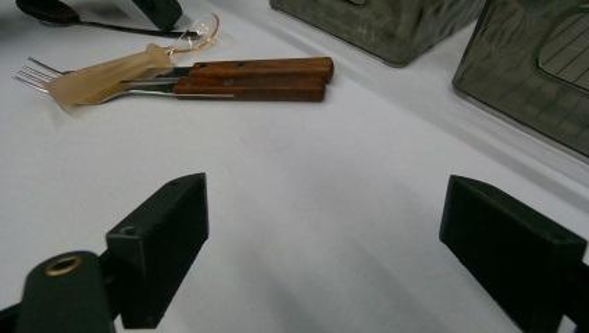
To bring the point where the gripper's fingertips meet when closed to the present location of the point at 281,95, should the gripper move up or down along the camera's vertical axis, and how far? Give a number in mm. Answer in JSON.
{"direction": "up", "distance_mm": 51}

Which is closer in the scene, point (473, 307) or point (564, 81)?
point (473, 307)

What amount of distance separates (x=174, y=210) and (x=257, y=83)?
0.134m

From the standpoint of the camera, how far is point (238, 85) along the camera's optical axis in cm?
19.2

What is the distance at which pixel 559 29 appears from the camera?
13.1 cm

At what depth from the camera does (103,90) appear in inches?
7.96

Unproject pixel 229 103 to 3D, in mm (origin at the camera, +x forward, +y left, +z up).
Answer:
(196, 42, 41)

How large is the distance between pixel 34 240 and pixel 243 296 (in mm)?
108

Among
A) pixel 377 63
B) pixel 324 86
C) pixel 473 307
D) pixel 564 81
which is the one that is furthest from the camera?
pixel 377 63

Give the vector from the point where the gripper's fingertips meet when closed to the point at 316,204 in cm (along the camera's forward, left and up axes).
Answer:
(3.2, -0.2, -1.2)

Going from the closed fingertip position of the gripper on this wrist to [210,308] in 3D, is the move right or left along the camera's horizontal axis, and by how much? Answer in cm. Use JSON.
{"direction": "left", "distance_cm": 4.2}

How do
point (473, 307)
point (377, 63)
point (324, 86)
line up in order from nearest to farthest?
point (473, 307), point (324, 86), point (377, 63)

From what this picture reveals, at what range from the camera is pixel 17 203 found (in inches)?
6.21

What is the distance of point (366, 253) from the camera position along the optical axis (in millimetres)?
128

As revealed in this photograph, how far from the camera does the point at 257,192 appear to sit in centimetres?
15.1

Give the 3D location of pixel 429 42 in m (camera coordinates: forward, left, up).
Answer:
(0.211, -0.095, 0.087)

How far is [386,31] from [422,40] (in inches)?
1.10

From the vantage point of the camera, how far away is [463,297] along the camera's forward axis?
0.114 meters

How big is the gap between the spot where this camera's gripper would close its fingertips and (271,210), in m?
0.040

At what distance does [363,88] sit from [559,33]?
9.6 centimetres

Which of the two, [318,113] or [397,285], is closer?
[397,285]

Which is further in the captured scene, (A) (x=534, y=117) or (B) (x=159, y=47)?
(B) (x=159, y=47)

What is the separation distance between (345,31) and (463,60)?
0.087 metres

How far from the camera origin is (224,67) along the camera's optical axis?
0.203 meters

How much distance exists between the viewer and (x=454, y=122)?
0.562 feet

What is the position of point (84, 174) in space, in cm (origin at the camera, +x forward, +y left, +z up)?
(16.7, 11.7, -0.4)

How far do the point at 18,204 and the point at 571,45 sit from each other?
0.276 m
